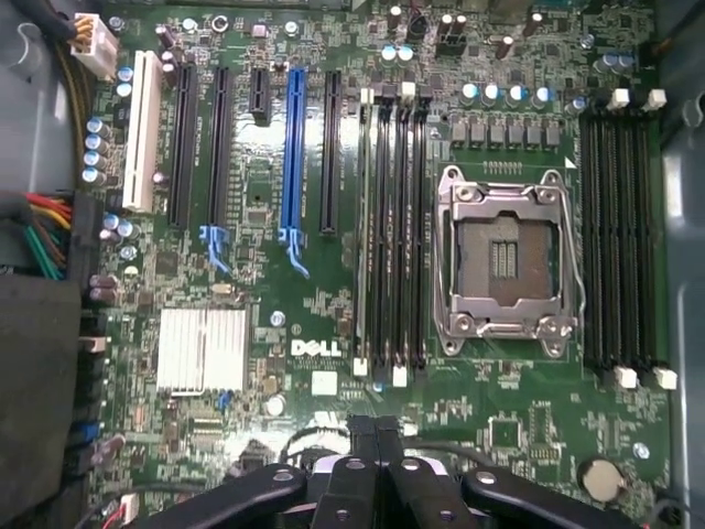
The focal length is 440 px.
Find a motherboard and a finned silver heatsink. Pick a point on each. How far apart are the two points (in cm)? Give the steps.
Motherboard: pixel (382, 208), depth ≈ 23.7 cm
Finned silver heatsink: pixel (202, 353), depth ≈ 22.1 cm
Difference across the image ≈ 12.0 cm
Depth difference = 23.7 - 22.1 = 1.6 cm
Straight-line distance = √(difference across the image² + depth difference²) = √(12.0² + 1.6²) = 12.1 cm
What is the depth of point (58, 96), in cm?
22.6
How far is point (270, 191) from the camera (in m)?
0.239
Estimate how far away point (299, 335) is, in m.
0.232
